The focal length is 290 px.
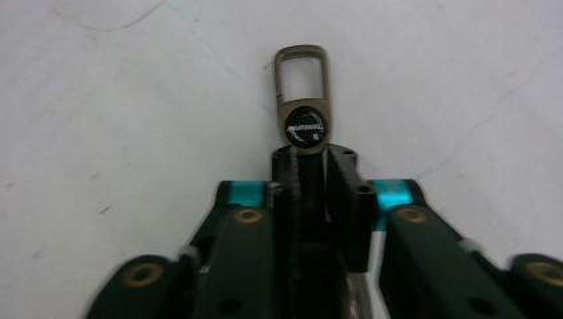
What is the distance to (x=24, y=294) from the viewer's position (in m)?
0.113

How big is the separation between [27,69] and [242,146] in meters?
0.103

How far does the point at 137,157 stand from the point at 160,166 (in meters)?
0.011

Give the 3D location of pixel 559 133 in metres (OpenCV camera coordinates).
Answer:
(0.104, -0.009, 0.107)

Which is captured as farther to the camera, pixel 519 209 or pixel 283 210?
pixel 519 209

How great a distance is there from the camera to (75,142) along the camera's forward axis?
120 millimetres

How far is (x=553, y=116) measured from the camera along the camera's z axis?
0.354 ft

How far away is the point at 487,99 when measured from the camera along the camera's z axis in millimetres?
110

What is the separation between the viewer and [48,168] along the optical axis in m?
0.119

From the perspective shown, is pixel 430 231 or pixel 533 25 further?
pixel 533 25

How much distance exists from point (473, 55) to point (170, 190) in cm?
13.1

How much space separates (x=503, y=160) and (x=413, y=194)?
5.7 centimetres

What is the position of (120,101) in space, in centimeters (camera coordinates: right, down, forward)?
(-6.8, -2.4, 12.1)

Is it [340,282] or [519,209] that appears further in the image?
[519,209]

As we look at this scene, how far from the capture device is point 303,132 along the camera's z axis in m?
0.090

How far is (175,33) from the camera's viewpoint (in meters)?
0.124

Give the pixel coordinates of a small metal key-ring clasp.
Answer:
(303, 93)

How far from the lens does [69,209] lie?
0.116 metres
